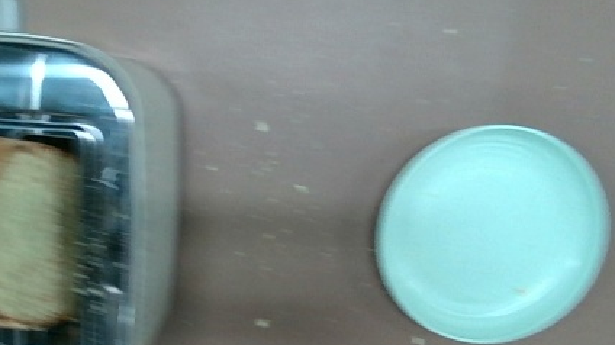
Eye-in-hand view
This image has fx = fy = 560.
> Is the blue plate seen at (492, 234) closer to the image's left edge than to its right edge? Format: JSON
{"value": "no"}
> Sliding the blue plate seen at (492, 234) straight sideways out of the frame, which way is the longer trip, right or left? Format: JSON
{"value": "left"}
